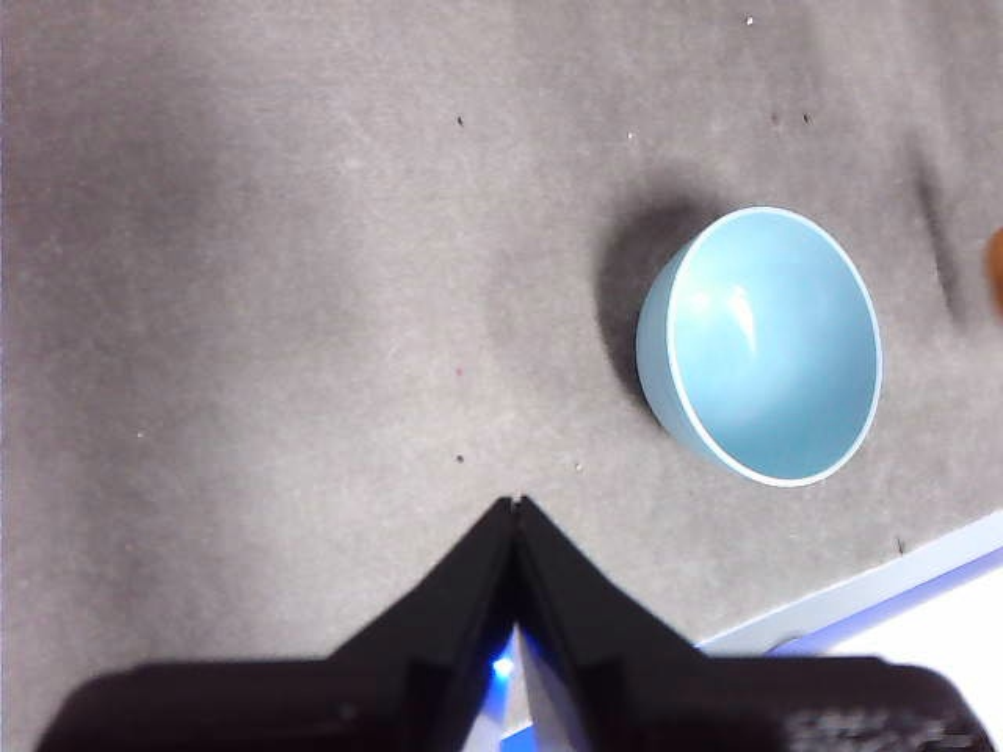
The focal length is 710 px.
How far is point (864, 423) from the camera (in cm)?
32.3
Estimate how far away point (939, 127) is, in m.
0.46
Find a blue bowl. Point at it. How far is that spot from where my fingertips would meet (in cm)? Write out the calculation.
Where the fingertips would meet: pixel (518, 547), depth ≈ 12.3 cm
Blue bowl: pixel (760, 343), depth ≈ 36.6 cm
Ahead = object depth - fingertip depth = 36.6 - 12.3 = 24.3 cm
Right of the fingertips ≈ 12.6 cm
Down from the fingertips ≈ -4.7 cm
Distance = √(ahead² + right² + down²) = √(24.3² + 12.6² + (-4.7)²) = 27.8 cm
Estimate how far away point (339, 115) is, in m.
0.29
